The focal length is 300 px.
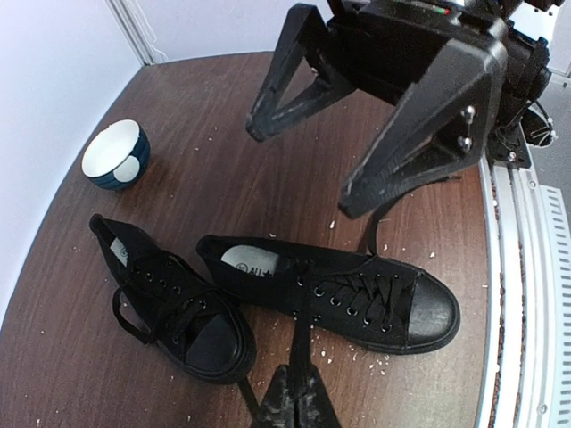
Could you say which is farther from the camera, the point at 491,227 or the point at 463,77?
the point at 491,227

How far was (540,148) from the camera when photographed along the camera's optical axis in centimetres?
33.7

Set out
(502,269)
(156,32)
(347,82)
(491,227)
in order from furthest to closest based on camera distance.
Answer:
1. (156,32)
2. (491,227)
3. (502,269)
4. (347,82)

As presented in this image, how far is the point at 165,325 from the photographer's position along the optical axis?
10.55 inches

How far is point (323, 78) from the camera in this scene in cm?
16.6

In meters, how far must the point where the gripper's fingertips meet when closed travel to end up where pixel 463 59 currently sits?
0.126

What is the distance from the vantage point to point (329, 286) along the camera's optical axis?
0.252m

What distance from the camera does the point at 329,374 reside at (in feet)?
0.861

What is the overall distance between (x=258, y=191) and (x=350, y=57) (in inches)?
9.22

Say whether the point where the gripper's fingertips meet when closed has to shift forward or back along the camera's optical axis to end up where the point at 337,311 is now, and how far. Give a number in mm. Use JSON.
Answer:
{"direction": "forward", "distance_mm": 152}

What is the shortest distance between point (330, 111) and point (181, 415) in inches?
17.25

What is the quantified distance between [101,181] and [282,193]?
0.849ft

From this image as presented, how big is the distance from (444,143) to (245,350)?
0.738ft

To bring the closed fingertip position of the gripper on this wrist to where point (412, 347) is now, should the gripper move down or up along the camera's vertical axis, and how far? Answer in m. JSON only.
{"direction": "down", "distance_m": 0.055}

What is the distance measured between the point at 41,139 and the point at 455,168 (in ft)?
2.142

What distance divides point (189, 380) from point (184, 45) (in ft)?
2.370

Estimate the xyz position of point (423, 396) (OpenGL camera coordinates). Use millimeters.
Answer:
(124, -166, -237)

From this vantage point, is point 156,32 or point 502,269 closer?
point 502,269

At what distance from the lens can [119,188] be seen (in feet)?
1.294

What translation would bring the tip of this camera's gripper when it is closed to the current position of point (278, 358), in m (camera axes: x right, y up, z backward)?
(-0.016, -0.081, -0.184)

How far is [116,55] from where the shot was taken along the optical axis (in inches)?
21.90

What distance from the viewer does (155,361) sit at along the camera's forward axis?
289mm

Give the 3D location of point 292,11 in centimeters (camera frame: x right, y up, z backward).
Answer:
(-0.1, 11.5, -13.5)

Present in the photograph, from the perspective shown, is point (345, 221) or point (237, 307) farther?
point (345, 221)

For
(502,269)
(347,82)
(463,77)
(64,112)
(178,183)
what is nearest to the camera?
(463,77)

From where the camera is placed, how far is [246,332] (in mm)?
264

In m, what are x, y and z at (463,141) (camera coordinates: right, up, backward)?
(0.077, 0.037, -0.118)
